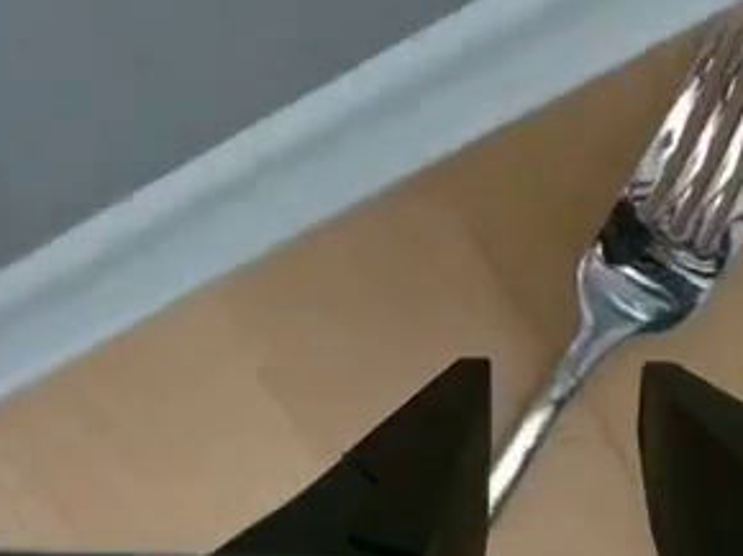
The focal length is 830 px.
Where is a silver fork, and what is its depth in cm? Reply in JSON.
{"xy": [693, 178], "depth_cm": 13.6}
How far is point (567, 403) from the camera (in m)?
0.15
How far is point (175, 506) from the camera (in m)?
0.15
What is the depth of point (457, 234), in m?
0.14
